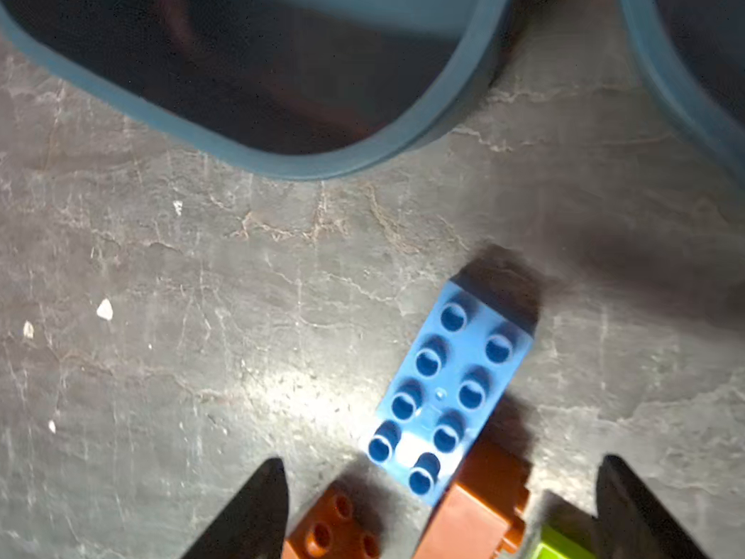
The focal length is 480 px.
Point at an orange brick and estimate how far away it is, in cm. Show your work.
Position in the image: (474, 528)
Edges: (439, 504), (517, 549)
Apparent size = √((517 − 439)² + (549 − 504)²) = 90 px
True size ≈ 2.6 cm
Depth = focal length × true size ÷ apparent size = 480 × 2.6 ÷ 90 = 13.9 cm
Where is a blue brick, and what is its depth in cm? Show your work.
Position in the image: (469, 348)
Edges: (392, 476), (493, 307)
Apparent size = √((493 − 392)² + (476 − 307)²) = 197 px
True size ≈ 6.3 cm
Depth = focal length × true size ÷ apparent size = 480 × 6.3 ÷ 197 = 15.4 cm
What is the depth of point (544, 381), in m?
0.162
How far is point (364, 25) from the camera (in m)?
0.170
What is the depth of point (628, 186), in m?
0.153
